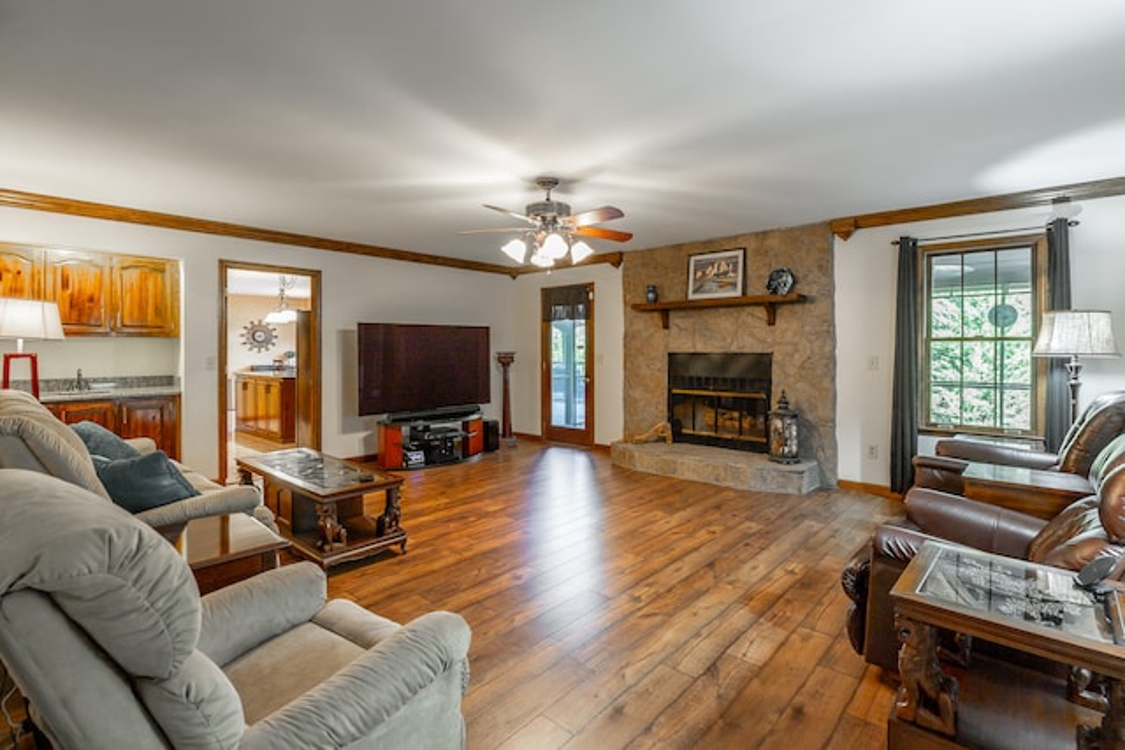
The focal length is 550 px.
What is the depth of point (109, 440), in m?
2.865
